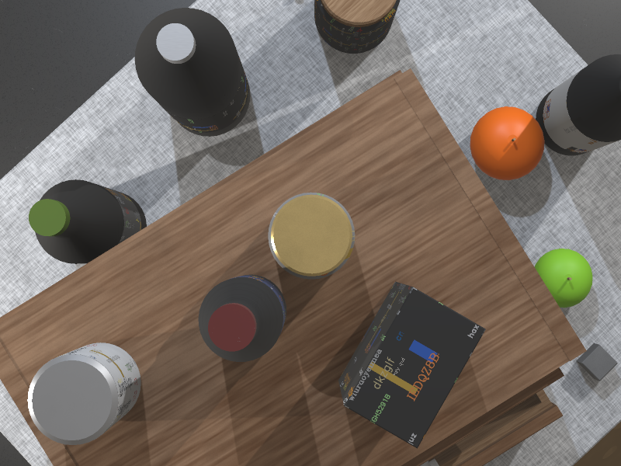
**From this vantage point, how far off is the jar located at <311, 235>? [m]**
0.88

**what depth is point <187, 148> at
[m]**
1.25

**Please tell me the depth of the block located at <597, 362> as seen from the camera. [m]**
1.22

**Which sits closer to the camera, point <428, 356> or point <172, 168>, in this frame?**
point <428, 356>

